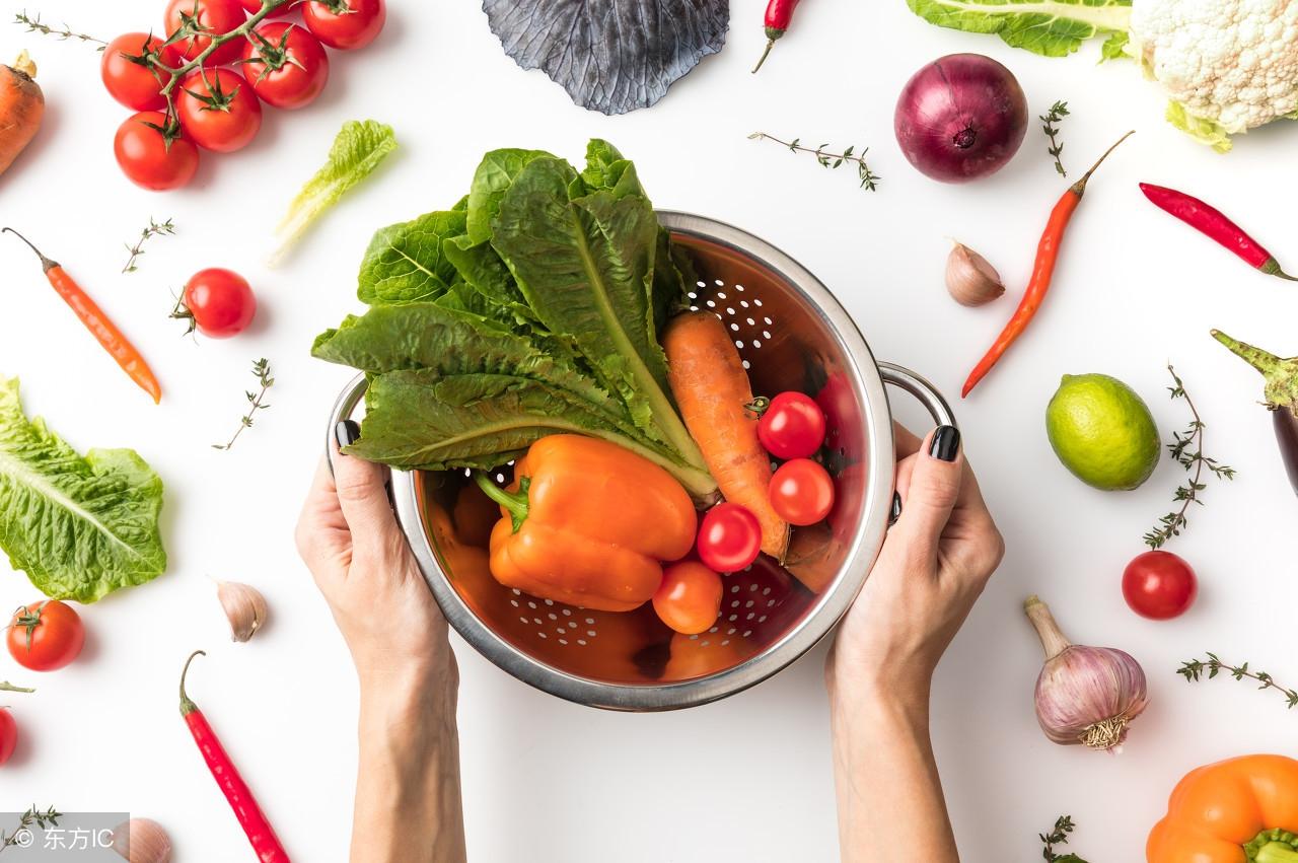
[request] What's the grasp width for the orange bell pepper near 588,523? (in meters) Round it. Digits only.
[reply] 0.08
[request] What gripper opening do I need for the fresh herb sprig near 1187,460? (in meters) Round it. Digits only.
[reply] 0.03
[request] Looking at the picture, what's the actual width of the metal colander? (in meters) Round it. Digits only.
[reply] 0.24
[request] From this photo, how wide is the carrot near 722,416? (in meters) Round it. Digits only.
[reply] 0.03
